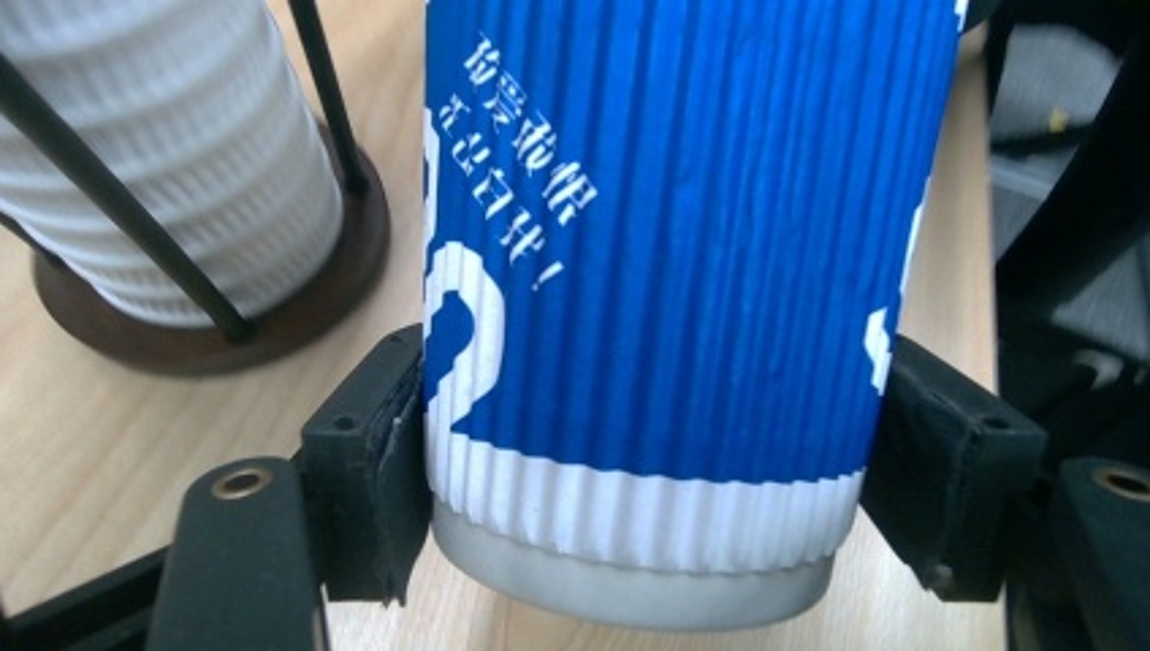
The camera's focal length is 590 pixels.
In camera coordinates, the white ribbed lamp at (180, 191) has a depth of 13.5cm.
